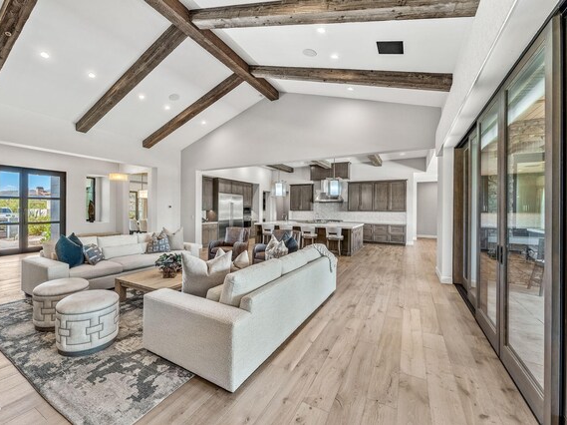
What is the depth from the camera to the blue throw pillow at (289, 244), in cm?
486.3
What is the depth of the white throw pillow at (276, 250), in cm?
422.3
